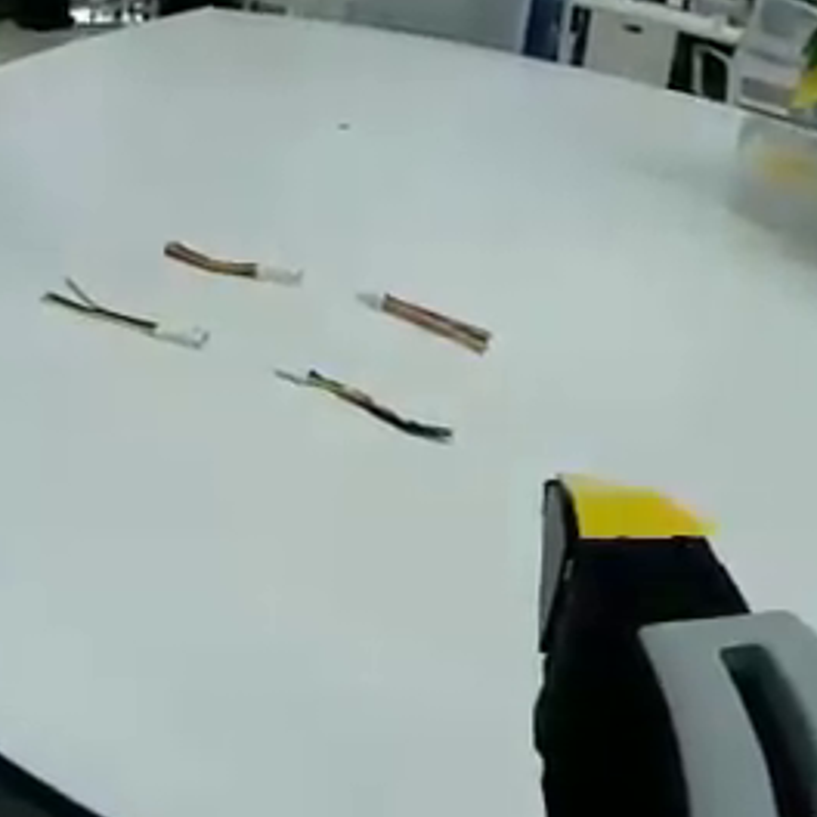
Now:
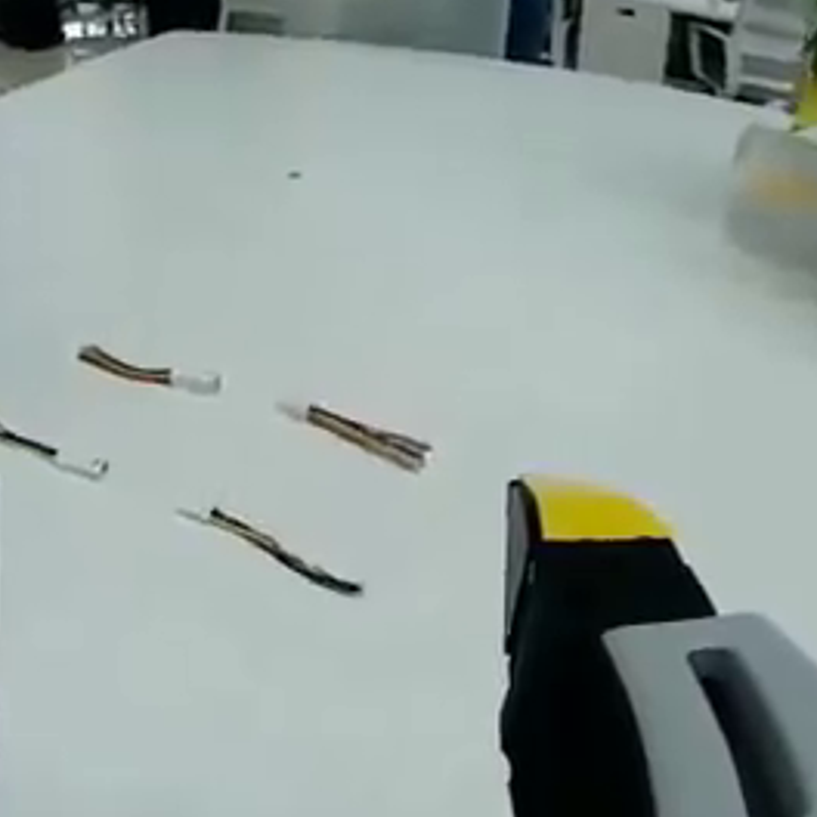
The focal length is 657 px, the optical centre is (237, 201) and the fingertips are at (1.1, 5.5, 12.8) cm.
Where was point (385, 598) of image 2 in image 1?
[470, 446]
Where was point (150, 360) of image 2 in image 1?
[235, 256]
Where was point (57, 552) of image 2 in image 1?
[164, 405]
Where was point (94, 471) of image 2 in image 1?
[194, 340]
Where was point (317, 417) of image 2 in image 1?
[392, 306]
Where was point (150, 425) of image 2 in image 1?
[241, 307]
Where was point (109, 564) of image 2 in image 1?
[217, 415]
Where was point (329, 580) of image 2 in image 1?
[421, 428]
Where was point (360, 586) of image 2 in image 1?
[450, 432]
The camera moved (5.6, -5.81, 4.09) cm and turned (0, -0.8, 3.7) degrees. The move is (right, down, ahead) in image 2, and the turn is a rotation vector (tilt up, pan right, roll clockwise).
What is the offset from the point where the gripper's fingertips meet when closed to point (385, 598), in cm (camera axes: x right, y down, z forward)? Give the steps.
In image 1: (470, 446)
Lens distortion: too large to triangulate
Estimated depth: about 22.6 cm
Right of the camera: about 6.0 cm
Down from the camera: about 16.1 cm
From the fingertips = (right, down, depth) - fingertips = (6.0, 16.1, 22.6) - (1.1, 5.5, 12.8) = (4.9, 10.6, 9.8) cm
Between the fingers? no
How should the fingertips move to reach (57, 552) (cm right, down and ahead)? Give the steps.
In image 1: (164, 405)
Lens distortion: too large to triangulate
Estimated depth: about 25.1 cm
Right of the camera: about -7.9 cm
Down from the camera: about 15.4 cm
From the fingertips = (right, down, depth) - fingertips = (-7.9, 15.4, 25.1) - (1.1, 5.5, 12.8) = (-9.0, 9.9, 12.3) cm
Between the fingers? no
